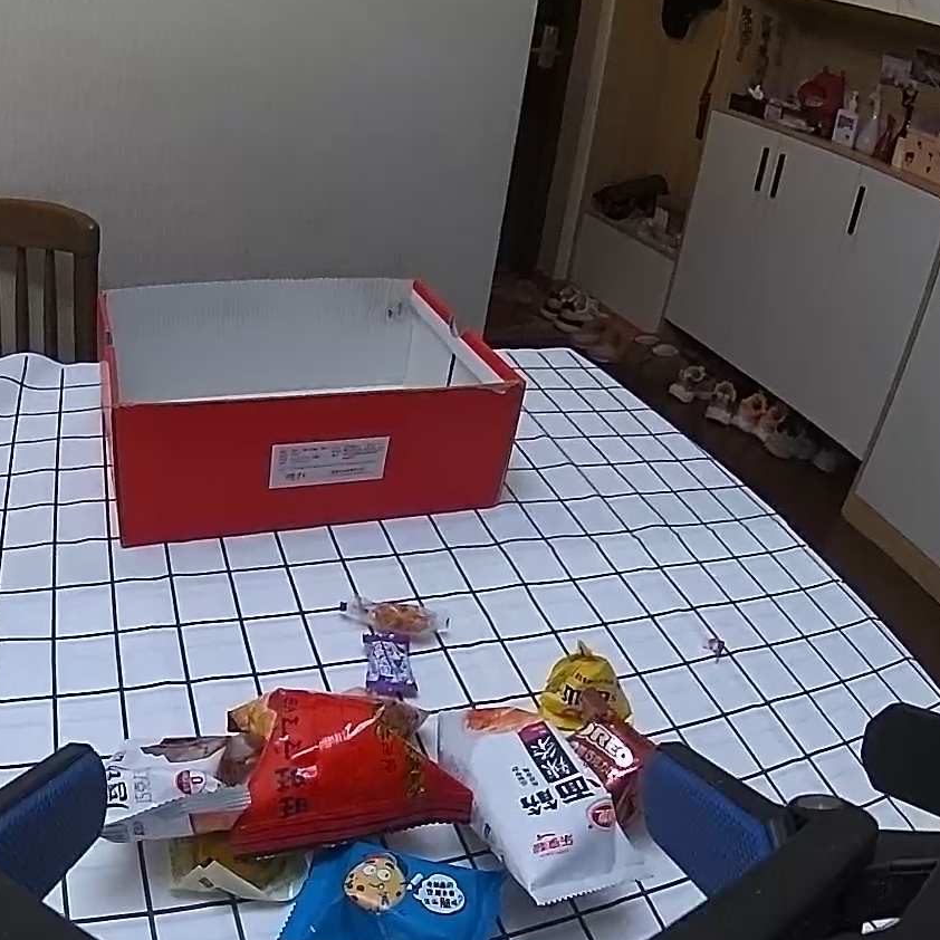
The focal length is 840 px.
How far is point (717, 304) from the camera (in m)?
2.508
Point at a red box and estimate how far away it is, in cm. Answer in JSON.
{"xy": [258, 403], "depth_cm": 49.8}
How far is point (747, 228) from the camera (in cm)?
229.9
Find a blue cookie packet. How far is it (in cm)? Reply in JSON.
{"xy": [375, 902], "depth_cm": 31.5}
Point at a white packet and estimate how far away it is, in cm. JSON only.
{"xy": [543, 807], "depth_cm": 33.2}
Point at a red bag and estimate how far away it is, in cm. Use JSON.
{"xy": [338, 771], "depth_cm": 34.2}
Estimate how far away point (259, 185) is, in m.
1.312
